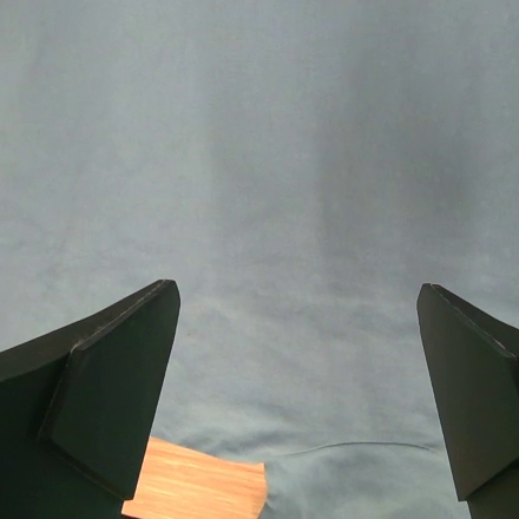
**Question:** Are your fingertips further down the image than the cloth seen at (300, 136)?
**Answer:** yes

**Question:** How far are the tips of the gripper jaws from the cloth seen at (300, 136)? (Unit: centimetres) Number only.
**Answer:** 13.1

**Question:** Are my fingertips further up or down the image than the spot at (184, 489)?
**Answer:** up

